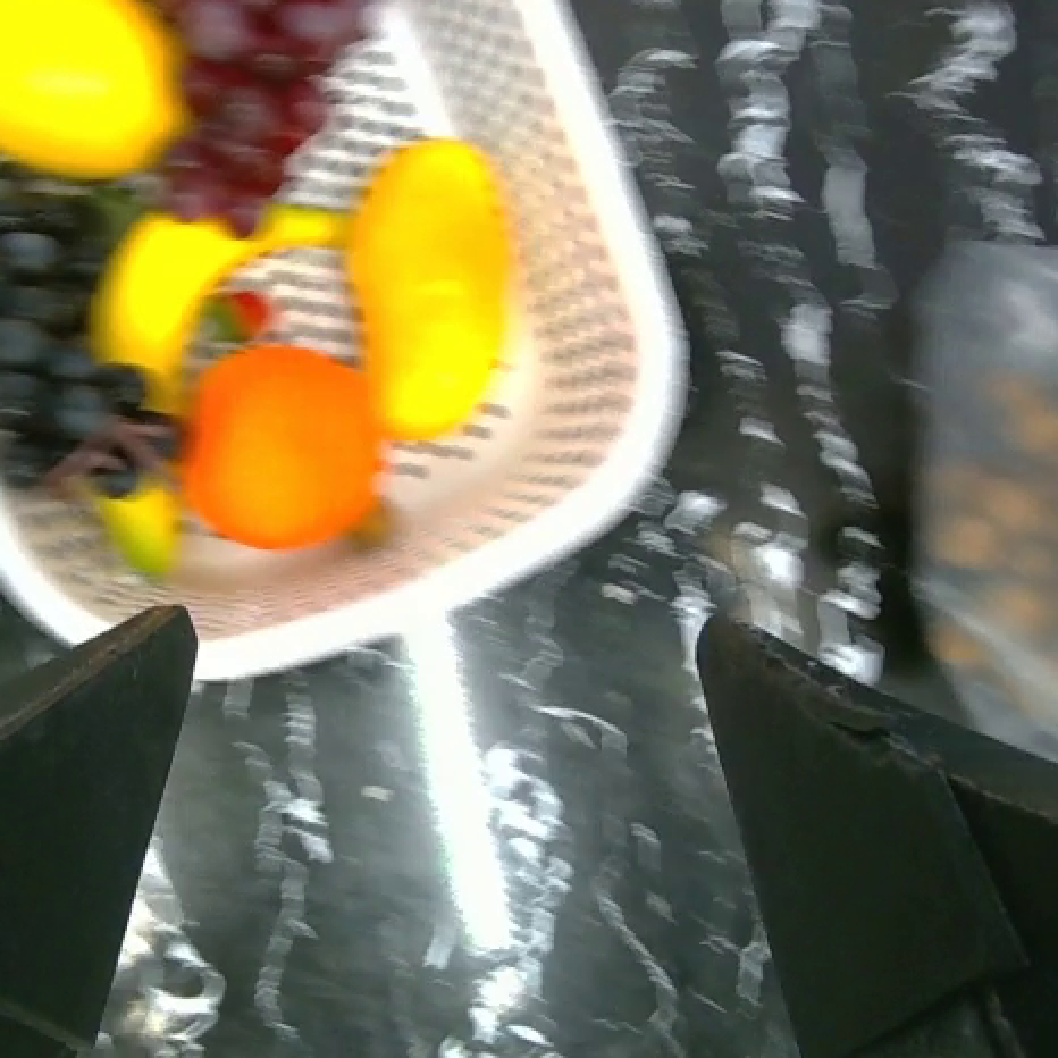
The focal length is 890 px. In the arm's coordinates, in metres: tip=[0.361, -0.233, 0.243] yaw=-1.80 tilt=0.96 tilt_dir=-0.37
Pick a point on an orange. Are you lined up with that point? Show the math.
Orange: pixel (282, 446)
Going straight down, the gripper lands at: (360, 614)
Gap right in the picture ≈ -0.026 m
Gap up in the picture ≈ 0.055 m
Picture right, in the arm's axes = (cos(yaw), sin(yaw)) = (cos(-1.80), sin(-1.80)) = (-0.227, -0.974)
Picture up, in the arm's axes = (-sin(yaw), cos(yaw)) = (0.974, -0.227)
Move = gap right × picture right + gap up × picture up = -0.026 × (-0.227, -0.974) + 0.055 × (0.974, -0.227) = (0.059, 0.013) m
Goal = tip + move = (0.361, -0.233) + (0.059, 0.013) = (0.420, -0.220) m
Distance to move = √(0.059² + 0.013²) = 0.060 m
Lined up (within 0.02 m)? 0.060 ≥ 0.02, so no
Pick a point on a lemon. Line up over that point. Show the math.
Lemon: pixel (55, 71)
Going straight down, the gripper lands at: (360, 614)
Gap right in the picture ≈ -0.107 m
Gap up in the picture ≈ 0.184 m
Picture right, in the arm's axes = (cos(yaw), sin(yaw)) = (cos(-1.80), sin(-1.80)) = (-0.227, -0.974)
Picture up, in the arm's axes = (-sin(yaw), cos(yaw)) = (0.974, -0.227)
Move = gap right × picture right + gap up × picture up = -0.107 × (-0.227, -0.974) + 0.184 × (0.974, -0.227) = (0.204, 0.062) m
Goal = tip + move = (0.361, -0.233) + (0.204, 0.062) = (0.565, -0.171) m
Distance to move = √(0.204² + 0.062²) = 0.213 m
Lined up to begin with (within 0.02 m)? 0.213 ≥ 0.02, so no
